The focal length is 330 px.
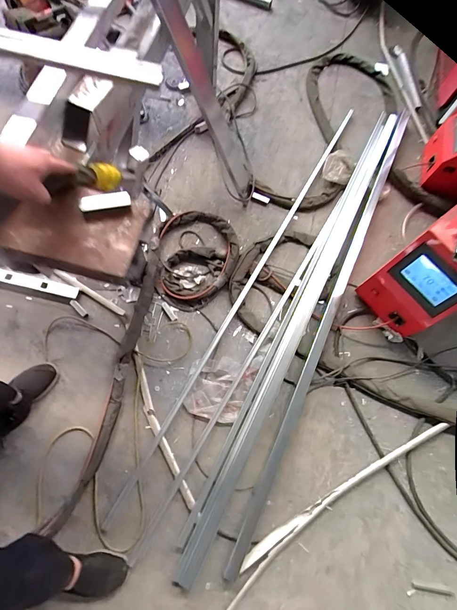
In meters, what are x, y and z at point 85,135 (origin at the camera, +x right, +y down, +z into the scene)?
(-0.292, -0.349, 0.676)

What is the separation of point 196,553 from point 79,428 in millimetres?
514

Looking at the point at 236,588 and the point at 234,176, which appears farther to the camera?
the point at 234,176

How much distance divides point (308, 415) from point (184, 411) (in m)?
0.422

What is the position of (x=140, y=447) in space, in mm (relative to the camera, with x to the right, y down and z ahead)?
(-281, 453, 1047)

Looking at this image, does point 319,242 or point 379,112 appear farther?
point 379,112

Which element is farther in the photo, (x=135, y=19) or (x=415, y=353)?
(x=415, y=353)

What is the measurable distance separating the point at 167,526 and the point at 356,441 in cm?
66.6

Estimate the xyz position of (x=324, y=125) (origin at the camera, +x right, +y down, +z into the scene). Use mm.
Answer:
(461, -865, 1586)

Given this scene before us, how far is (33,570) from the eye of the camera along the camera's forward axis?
72.3 cm

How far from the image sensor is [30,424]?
105.8cm

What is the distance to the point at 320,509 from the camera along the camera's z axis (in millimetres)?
1030

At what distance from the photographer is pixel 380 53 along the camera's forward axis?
1609 mm

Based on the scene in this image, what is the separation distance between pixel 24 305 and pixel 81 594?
2.946 feet

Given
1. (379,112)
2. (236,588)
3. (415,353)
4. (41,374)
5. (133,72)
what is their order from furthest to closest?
(379,112), (415,353), (41,374), (236,588), (133,72)

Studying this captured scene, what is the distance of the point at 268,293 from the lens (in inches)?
49.29

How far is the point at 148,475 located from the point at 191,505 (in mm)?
161

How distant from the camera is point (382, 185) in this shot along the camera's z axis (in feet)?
4.624

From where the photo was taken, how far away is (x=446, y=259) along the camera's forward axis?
3.207ft

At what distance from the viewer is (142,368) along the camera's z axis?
113.0cm

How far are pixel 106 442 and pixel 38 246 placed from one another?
727mm

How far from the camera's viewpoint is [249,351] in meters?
1.176

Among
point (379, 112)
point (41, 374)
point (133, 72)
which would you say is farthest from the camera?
point (379, 112)
